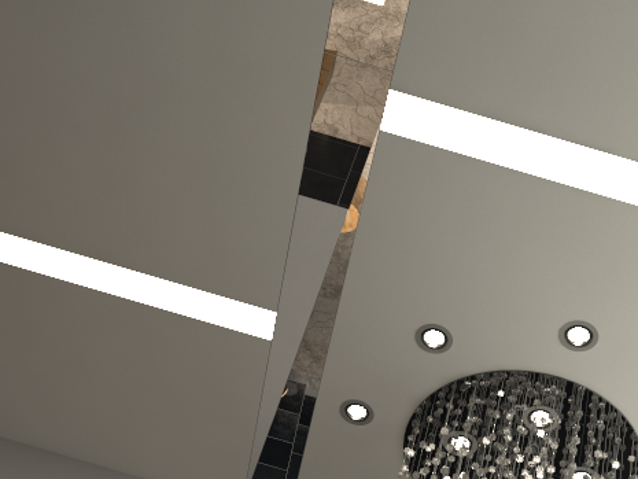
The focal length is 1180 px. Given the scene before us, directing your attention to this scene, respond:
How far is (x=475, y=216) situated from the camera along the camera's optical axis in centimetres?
552

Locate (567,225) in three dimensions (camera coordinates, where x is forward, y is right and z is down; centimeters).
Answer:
(543, 111, -6)

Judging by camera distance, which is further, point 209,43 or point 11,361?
point 11,361

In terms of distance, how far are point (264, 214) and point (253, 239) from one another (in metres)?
0.16

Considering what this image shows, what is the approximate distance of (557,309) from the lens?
5.71m

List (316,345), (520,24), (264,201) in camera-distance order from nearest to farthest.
(520,24) < (264,201) < (316,345)

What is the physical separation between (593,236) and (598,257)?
11 centimetres

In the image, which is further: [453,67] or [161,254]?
[161,254]

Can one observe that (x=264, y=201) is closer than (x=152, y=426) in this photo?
Yes

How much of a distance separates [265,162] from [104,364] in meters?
1.74

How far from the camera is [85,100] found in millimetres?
5659

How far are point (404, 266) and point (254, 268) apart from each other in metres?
0.76

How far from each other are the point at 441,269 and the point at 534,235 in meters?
0.49

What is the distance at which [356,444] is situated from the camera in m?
6.57

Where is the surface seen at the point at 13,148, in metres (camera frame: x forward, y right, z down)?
(5.92, -1.45, -0.40)

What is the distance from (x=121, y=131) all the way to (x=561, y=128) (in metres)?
1.99

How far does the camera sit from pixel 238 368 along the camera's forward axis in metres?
6.43

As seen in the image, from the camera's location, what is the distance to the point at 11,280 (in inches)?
254

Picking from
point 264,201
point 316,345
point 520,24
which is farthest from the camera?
point 316,345

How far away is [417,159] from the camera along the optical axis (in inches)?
213

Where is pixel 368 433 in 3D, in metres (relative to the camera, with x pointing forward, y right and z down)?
(6.50, 0.27, 1.05)

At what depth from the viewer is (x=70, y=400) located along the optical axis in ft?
22.6

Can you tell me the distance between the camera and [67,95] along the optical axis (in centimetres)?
567
